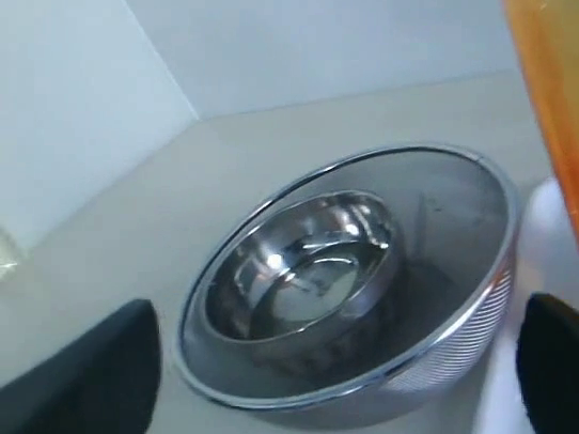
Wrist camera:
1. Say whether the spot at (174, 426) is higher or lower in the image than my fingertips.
Lower
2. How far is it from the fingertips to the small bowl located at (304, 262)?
25.8 cm
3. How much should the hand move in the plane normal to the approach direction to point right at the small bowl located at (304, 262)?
Left: 2.2 cm / down: 10.7 cm
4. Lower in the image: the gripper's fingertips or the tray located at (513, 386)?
The tray located at (513, 386)
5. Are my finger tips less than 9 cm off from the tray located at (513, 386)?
Yep
